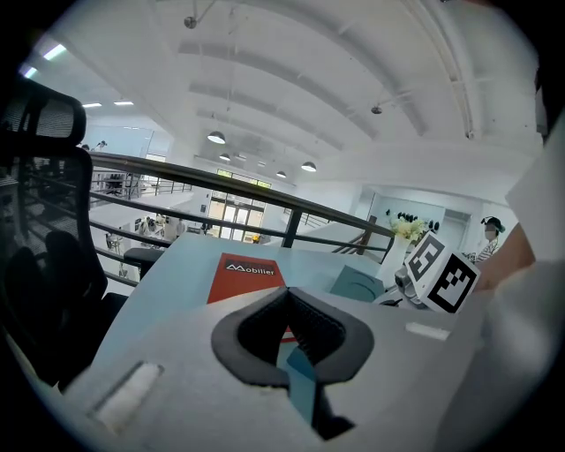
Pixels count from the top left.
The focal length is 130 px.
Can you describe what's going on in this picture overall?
A gripper reaches toward a pale blue table holding a red item with printed lettering and a teal item, with a white block bearing black-and-white markers nearby. A black mesh office chair stands to the left, and a dark railing runs behind the table. Beyond it is a bright, white, open interior with a high curved ceiling and hanging lamps.

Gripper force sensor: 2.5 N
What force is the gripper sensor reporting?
The gripper force sensor reads 2.5 N.

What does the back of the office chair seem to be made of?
It seems to be made of black mesh.

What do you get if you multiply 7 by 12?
84

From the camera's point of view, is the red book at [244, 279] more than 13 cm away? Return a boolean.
true

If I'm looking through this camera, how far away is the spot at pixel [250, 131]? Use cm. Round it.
about 444 cm

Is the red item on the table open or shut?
It looks shut, lying flat on the table.

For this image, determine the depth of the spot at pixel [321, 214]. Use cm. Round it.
about 85 cm

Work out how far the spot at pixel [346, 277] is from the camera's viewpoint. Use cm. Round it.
about 38 cm

